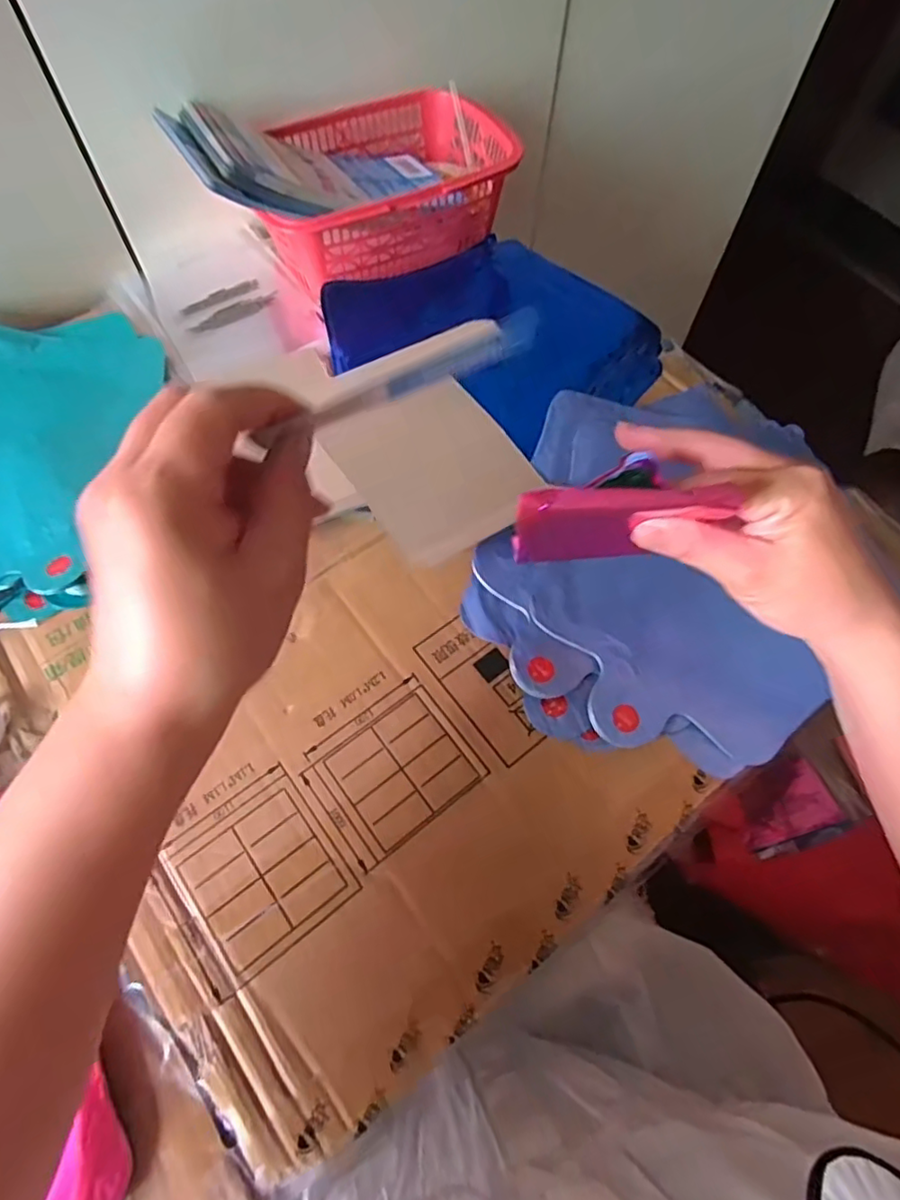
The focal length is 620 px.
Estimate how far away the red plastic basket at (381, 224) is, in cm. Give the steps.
Edges: (266, 230), (520, 138)
Actual size ~ 22.5 cm
Size in pixels = sqrt((520 - 266)**2 + (230 - 138)**2) = 270 px
Depth = focal length * actual size / size in pixels = 620 * 22.5 / 270 = 51.7 cm
